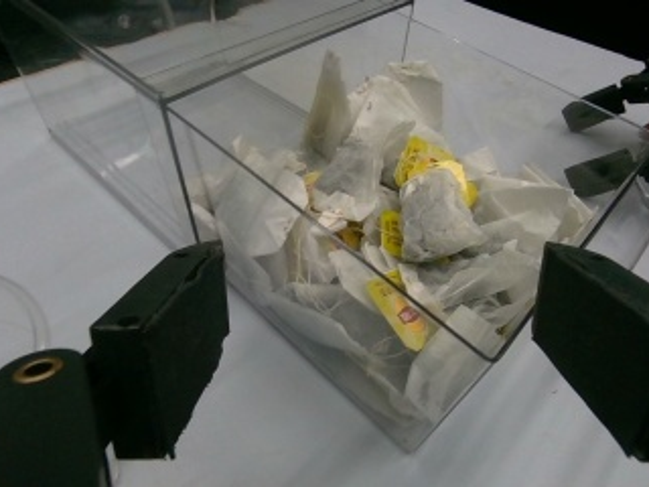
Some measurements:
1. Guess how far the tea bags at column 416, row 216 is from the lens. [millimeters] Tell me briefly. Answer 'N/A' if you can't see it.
Somewhere near 184 millimetres.
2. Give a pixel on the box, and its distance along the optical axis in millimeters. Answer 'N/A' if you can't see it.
column 114, row 92, 184 millimetres
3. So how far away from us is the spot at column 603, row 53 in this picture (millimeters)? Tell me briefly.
Looks like 453 millimetres.
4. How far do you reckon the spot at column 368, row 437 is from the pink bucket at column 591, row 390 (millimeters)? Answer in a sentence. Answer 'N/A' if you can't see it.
N/A
